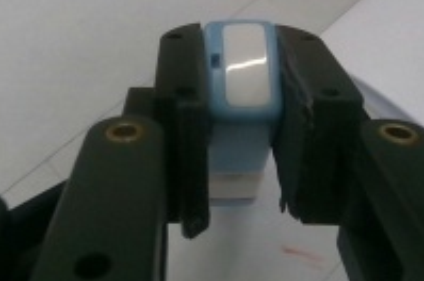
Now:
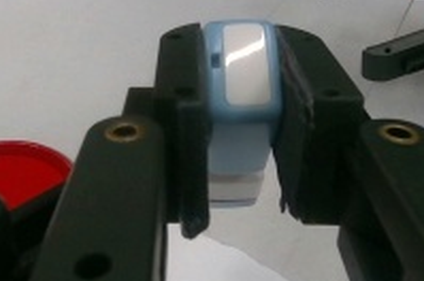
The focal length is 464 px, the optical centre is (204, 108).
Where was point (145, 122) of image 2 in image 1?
on the gripper
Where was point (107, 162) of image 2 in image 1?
on the gripper
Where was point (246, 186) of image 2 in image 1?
moved
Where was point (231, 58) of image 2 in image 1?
moved
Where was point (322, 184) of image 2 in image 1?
on the gripper
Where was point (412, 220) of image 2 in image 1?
on the gripper
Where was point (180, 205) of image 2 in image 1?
on the gripper
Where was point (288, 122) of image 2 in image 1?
on the gripper
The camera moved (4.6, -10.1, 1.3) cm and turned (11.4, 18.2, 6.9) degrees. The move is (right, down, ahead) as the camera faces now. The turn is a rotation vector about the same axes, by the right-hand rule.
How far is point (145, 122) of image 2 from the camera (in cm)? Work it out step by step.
Match in image 1: it moves with the camera, so can't triangulate
Depth by eye ≈ 8.2 cm
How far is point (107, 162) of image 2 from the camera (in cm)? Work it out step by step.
Match in image 1: it moves with the camera, so can't triangulate
Depth by eye ≈ 7.1 cm
